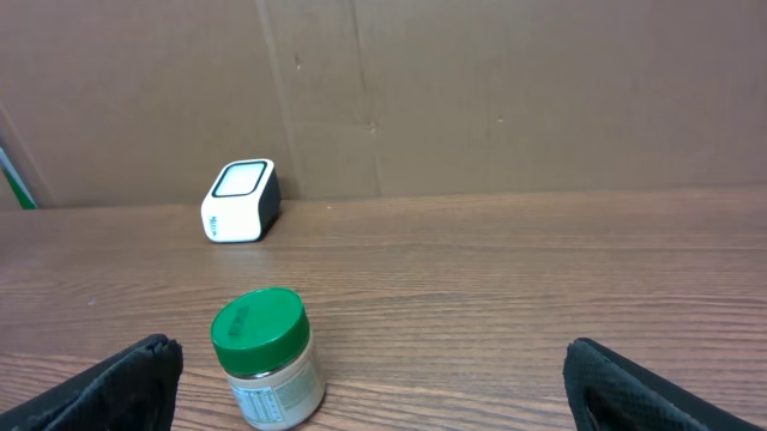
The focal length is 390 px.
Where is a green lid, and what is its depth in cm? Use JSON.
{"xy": [259, 328], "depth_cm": 26.3}
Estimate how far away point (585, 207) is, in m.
0.533
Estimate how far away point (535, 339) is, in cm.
33.4
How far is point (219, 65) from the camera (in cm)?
62.6
